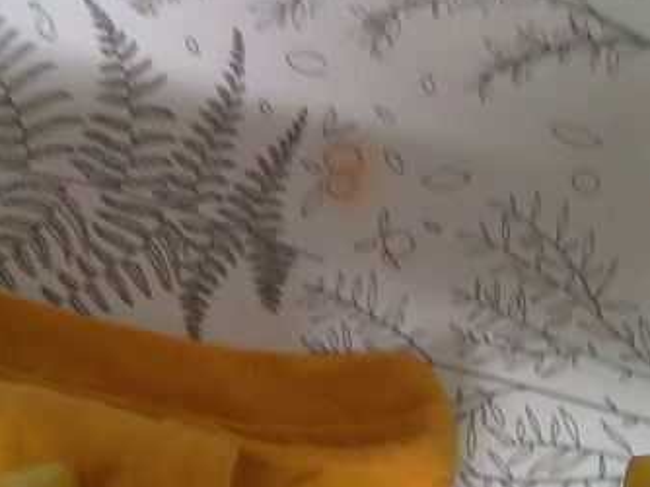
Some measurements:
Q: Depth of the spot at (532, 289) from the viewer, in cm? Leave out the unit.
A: 17.0
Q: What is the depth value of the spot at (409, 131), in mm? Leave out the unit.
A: 180
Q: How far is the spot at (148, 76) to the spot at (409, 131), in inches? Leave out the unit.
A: 2.6
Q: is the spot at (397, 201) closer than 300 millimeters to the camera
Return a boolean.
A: true
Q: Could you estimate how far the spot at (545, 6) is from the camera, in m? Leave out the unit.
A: 0.183
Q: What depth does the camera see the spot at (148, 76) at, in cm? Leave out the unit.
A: 19.0
